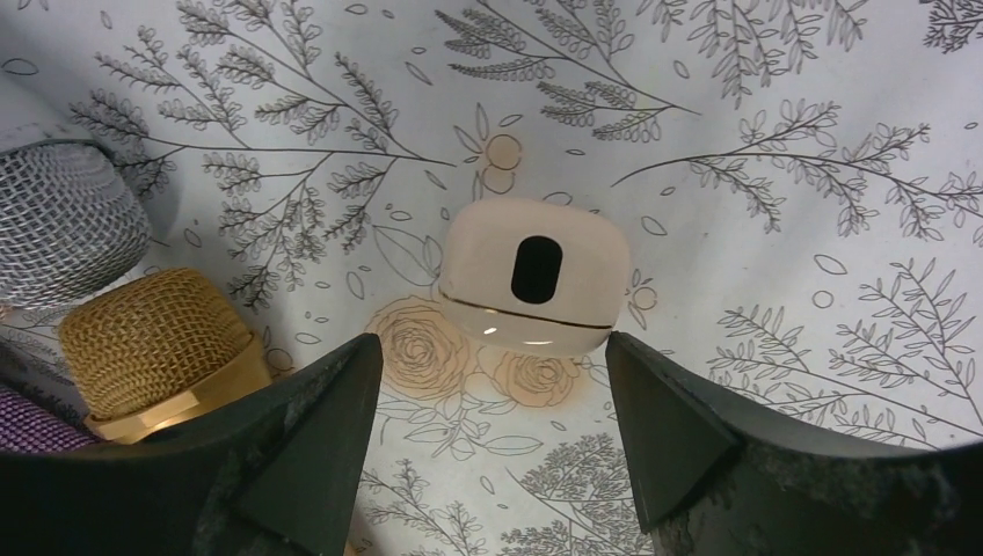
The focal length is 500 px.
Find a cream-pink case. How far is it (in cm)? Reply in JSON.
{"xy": [537, 260], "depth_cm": 13.3}
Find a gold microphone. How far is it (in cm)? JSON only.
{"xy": [161, 348], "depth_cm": 13.3}
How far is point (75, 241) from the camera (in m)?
0.128
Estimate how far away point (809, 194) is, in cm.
14.7
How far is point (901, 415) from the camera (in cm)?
16.7
